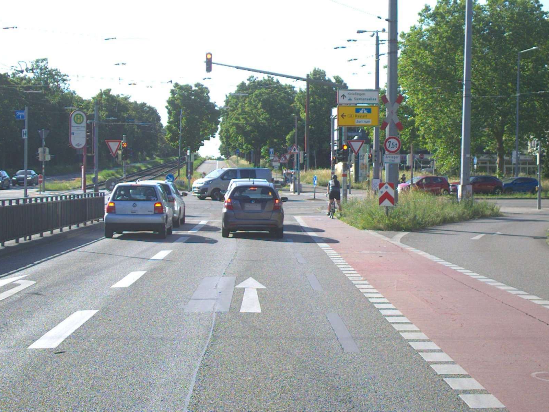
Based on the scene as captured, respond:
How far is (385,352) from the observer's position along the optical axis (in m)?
10.8

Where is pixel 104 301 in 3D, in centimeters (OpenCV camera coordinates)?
(-214, 119, 1481)

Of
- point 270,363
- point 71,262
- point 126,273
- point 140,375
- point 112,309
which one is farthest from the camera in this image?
point 71,262

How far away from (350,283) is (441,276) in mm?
2317

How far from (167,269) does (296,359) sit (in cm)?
980

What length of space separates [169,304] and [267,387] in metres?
5.85

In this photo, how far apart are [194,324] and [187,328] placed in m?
0.31

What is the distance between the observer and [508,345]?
37.4 feet

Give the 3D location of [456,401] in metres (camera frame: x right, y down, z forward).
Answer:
(1.31, 1.39, 8.45)

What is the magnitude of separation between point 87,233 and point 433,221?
13.6 metres

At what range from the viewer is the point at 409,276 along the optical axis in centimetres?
1978

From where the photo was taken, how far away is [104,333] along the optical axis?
11761 mm

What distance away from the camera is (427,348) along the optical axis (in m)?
11.1

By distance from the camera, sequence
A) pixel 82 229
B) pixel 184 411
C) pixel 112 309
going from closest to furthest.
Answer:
pixel 184 411
pixel 112 309
pixel 82 229

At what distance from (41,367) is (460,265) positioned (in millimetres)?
14094

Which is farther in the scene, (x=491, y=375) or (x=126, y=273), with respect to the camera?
(x=126, y=273)

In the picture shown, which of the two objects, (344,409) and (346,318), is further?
(346,318)

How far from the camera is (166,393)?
8688mm

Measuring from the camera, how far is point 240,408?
8071 mm

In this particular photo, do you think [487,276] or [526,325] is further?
[487,276]

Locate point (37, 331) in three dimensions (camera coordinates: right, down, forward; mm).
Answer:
(-2412, 1271, 11982)

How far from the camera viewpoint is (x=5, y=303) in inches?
568

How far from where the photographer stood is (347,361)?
33.7ft
